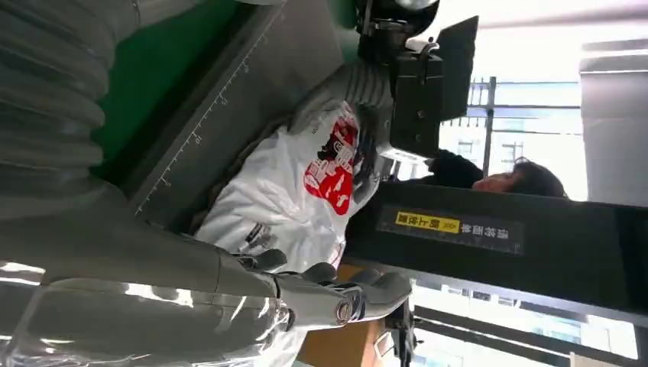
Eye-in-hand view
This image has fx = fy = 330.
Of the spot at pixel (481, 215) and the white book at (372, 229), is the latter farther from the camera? Not visible.
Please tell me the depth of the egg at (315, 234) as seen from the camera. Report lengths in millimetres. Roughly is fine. Not in frame.
